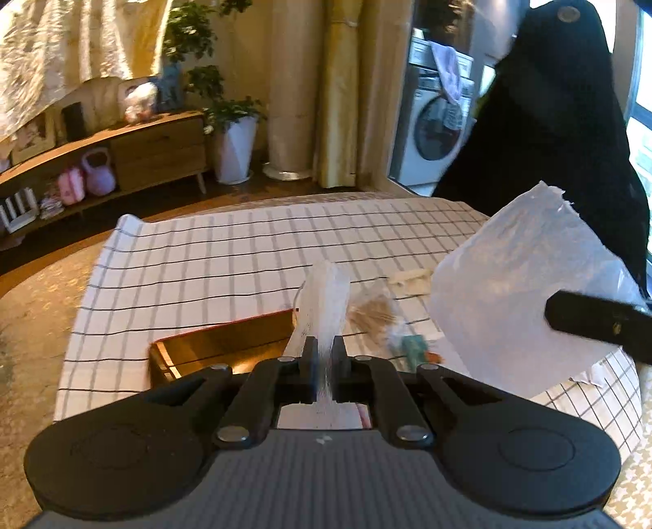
- From where this photo was taken, how far away is point x=352, y=46? No need to be exact.
- about 122 cm
- I want to know how far point x=348, y=393 is from the camera. No need to be exact.
- about 10 cm
- How far are point x=203, y=414 and point x=352, y=46 from each other? No need to be exact.
- about 165 cm
- Depth reading at point x=203, y=414? No need to be exact.
- about 7 cm
- how far away is point x=360, y=368 from the camera in this shot
No need to be exact.
- about 10 cm
- Does point x=362, y=388 appear deeper in the image than point x=352, y=213? Answer yes or no.
- no
- how about point x=265, y=89, is it farther than 200 cm from the camera
Answer yes or no.
- no
